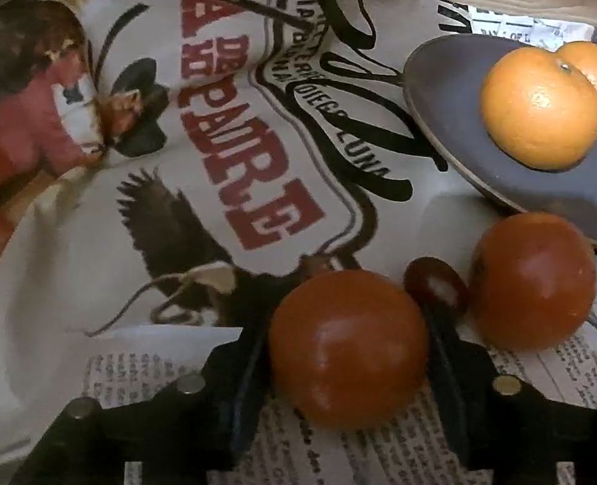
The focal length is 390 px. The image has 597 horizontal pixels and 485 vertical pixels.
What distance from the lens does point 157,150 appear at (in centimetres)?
18.9

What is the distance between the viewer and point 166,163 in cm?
17.5

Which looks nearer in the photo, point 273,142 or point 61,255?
point 61,255

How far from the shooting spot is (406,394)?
3.75 inches

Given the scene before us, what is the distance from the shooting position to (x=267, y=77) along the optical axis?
219 mm

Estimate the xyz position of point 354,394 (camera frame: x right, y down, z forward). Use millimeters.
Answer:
(13, 38, 91)

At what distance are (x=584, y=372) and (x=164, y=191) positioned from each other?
0.628ft

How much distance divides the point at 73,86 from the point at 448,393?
202 millimetres

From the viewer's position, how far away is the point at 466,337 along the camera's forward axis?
127 mm

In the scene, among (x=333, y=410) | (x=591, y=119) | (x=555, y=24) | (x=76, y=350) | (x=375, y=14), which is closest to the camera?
(x=333, y=410)

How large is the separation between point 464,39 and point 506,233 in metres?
0.186

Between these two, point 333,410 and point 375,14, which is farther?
point 375,14

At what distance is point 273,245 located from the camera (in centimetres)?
15.4

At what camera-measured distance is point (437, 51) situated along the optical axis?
21.5 cm

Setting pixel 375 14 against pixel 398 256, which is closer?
pixel 398 256

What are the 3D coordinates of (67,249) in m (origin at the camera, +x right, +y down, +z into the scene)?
(-0.099, 0.005, 0.144)

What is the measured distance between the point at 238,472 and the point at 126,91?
185 millimetres

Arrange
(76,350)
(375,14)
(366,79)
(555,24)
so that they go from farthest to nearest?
(555,24) > (375,14) > (366,79) > (76,350)

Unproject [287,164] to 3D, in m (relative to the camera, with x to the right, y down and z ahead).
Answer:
(-0.006, -0.036, 0.176)

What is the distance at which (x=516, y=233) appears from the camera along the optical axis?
0.110m

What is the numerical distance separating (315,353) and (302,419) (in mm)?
30

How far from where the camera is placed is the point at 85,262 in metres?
0.142

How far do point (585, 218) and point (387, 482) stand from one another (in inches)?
5.78
